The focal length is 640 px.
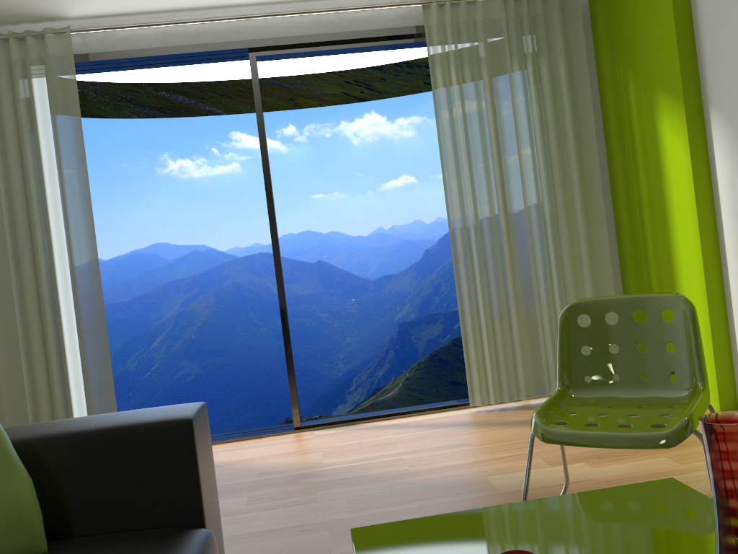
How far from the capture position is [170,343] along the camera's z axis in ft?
31.9

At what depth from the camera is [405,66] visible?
33.4ft

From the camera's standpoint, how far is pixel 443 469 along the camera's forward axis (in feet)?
9.65

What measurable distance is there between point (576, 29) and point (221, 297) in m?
7.18

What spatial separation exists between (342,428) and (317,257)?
6.42 m

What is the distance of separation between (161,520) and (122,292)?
8.36 m

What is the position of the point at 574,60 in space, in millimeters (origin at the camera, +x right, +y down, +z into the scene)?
(1310, -1379, 4083)

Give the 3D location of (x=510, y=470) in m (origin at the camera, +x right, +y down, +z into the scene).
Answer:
(0.63, 0.85, 2.82)

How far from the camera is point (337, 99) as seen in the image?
10.3 meters

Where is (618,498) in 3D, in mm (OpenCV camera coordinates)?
(583, 518, 1493)

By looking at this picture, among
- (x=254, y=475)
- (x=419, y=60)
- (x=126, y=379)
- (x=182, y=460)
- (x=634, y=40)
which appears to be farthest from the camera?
(x=419, y=60)

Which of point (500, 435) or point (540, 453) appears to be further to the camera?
point (500, 435)

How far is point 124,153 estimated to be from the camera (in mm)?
9550

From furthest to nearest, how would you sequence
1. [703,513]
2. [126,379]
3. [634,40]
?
[126,379] > [634,40] > [703,513]

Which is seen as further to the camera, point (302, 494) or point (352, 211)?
point (352, 211)

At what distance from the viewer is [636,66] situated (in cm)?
374

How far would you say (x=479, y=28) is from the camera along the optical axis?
4.02m

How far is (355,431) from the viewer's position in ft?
12.7

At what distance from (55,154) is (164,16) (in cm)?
106

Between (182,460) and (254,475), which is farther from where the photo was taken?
(254,475)

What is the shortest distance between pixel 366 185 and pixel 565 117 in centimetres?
633

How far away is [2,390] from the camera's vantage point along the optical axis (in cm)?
372

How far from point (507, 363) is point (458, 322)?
6.13 meters
